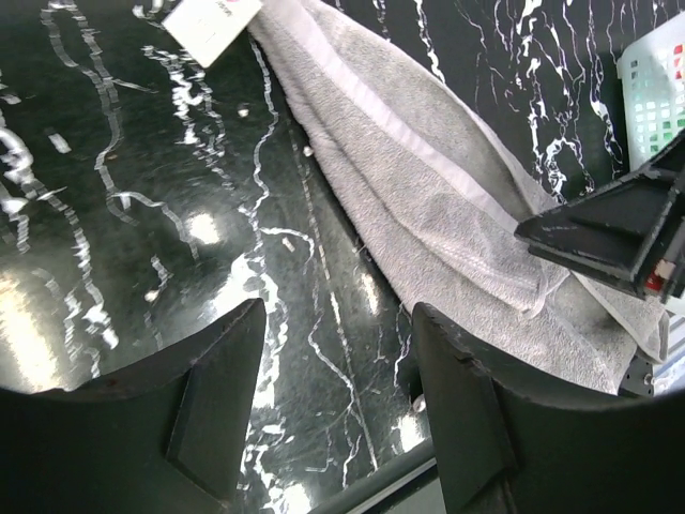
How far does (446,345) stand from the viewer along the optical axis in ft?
0.343

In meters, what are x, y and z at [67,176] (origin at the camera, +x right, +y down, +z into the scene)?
(-0.150, -0.046, 0.224)

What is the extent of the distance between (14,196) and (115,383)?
198mm

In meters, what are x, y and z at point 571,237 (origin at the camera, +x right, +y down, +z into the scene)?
(0.146, -0.015, 0.266)

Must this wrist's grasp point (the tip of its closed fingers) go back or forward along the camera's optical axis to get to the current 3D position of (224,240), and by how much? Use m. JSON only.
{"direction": "forward", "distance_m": 0.116}

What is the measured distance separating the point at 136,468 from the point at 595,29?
511 millimetres

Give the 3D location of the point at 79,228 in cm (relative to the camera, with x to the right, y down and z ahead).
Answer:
(-14.6, -1.8, 22.9)

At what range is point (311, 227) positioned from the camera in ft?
0.955

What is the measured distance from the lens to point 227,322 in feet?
0.390

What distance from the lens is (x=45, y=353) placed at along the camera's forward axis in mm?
227

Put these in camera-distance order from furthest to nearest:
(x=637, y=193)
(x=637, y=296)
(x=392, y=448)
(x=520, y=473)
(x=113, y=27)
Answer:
(x=392, y=448)
(x=637, y=296)
(x=637, y=193)
(x=113, y=27)
(x=520, y=473)

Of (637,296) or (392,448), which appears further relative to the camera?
(392,448)

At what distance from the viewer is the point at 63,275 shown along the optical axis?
8.94 inches

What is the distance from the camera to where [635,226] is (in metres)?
0.243

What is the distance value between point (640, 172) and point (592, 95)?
21.6 cm

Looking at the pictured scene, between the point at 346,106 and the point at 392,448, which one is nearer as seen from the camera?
the point at 346,106

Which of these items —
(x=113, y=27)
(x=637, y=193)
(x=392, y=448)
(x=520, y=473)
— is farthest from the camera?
(x=392, y=448)

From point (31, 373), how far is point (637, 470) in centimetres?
27.4

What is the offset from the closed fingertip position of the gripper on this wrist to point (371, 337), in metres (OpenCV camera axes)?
(0.023, 0.040, 0.174)

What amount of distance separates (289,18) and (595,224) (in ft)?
0.721

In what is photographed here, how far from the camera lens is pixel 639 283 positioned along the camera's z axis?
0.253 m

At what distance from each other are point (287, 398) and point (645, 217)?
0.256m

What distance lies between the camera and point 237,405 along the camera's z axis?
11.6 cm

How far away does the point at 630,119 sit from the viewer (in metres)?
0.426

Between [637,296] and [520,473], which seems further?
[637,296]

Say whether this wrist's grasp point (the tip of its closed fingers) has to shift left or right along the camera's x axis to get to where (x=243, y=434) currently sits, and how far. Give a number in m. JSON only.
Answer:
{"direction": "left", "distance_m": 0.028}

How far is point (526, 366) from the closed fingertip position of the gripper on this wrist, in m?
0.072
